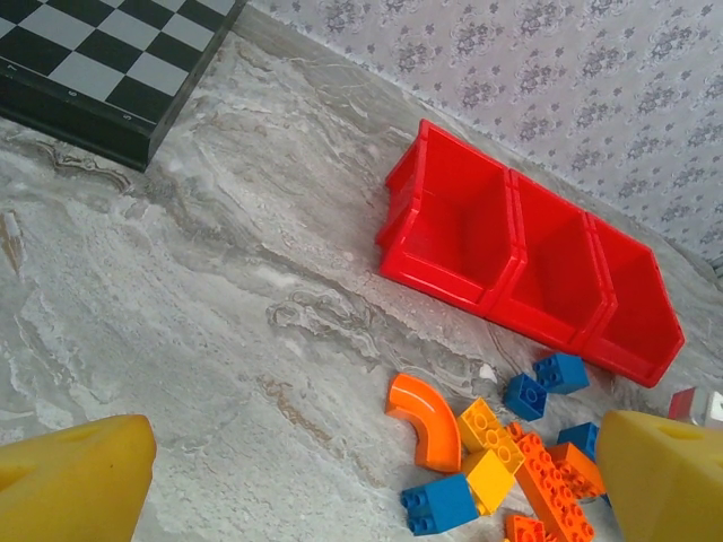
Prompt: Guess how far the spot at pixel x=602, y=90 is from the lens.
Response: Close to 65.2 centimetres.

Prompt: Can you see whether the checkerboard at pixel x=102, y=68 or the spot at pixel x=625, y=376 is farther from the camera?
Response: It would be the spot at pixel x=625, y=376.

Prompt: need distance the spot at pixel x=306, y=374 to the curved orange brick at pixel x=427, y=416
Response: roughly 10.5 centimetres

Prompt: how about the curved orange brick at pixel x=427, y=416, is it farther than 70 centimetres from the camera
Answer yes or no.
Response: No.

